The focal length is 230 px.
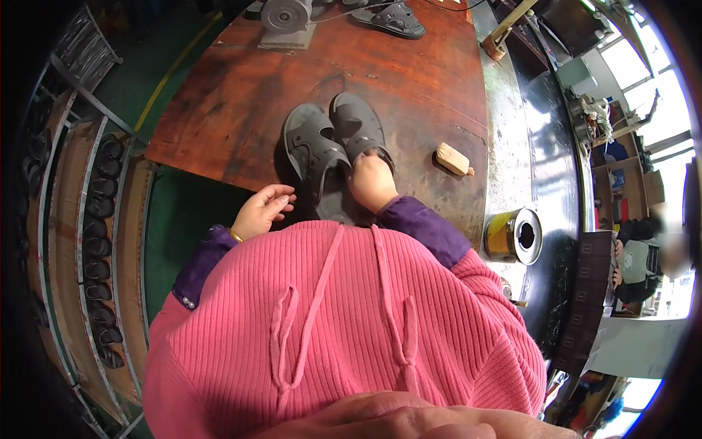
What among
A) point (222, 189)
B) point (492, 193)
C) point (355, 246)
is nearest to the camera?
point (355, 246)

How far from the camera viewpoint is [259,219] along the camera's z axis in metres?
0.33

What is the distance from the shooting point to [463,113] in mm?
546

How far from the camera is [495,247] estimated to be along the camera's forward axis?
467 millimetres

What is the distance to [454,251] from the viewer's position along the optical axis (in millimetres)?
313

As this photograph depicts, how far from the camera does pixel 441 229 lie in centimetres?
34.0

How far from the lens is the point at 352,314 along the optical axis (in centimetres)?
19.2

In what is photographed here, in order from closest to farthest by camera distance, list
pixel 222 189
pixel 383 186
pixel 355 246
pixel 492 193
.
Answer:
pixel 355 246 < pixel 383 186 < pixel 492 193 < pixel 222 189

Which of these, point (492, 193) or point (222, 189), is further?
point (222, 189)

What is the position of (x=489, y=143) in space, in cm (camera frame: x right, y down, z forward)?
(41.8, -22.8, 55.8)

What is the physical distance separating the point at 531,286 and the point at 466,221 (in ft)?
1.47

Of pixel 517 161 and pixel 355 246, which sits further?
pixel 517 161

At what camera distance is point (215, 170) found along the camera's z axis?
0.41 m

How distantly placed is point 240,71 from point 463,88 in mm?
657

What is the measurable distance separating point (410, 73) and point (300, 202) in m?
0.48

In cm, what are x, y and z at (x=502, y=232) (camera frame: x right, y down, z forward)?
(35.9, 3.4, 44.8)

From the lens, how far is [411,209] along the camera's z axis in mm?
346

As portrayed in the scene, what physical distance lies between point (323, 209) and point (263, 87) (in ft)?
1.13

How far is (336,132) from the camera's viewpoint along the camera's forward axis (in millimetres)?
408

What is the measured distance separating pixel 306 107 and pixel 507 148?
62.2 centimetres

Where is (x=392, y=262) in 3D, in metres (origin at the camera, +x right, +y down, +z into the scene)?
(0.044, 0.046, 0.235)

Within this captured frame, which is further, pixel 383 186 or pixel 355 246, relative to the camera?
pixel 383 186

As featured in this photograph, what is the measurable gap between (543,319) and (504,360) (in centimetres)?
86.7
